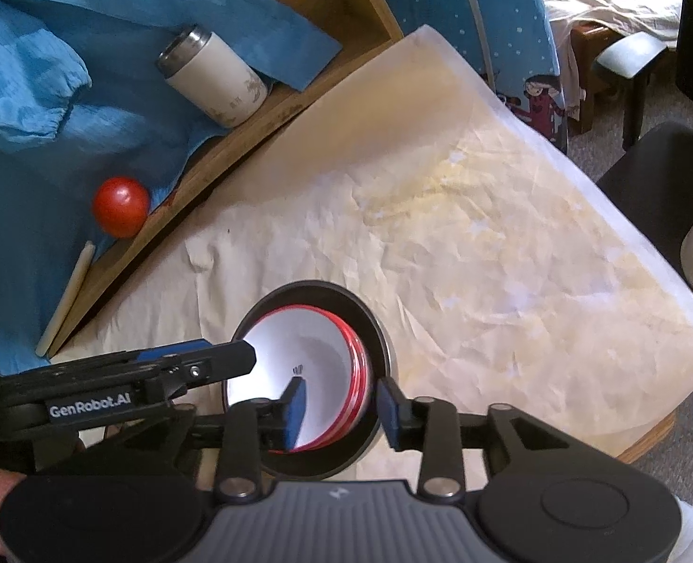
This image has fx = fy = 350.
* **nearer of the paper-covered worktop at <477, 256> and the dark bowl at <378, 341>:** The dark bowl
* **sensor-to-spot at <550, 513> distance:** 41 mm
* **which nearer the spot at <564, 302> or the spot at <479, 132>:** The spot at <564, 302>
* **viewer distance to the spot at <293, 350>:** 212 mm
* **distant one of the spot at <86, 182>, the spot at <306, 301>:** The spot at <86, 182>
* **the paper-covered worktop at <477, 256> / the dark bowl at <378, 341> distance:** 93 mm
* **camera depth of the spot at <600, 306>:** 168 mm
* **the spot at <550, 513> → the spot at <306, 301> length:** 189 mm
